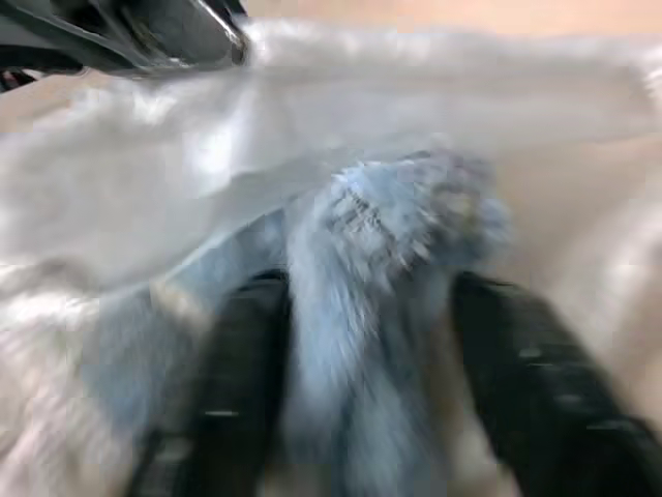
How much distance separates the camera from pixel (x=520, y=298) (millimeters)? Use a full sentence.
The range from the camera to pixel (x=520, y=298) is 86 mm.
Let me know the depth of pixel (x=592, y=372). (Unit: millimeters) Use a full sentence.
Pixel (x=592, y=372) appears at a camera distance of 63 mm.
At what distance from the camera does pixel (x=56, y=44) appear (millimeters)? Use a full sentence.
The depth of pixel (x=56, y=44) is 98 mm.
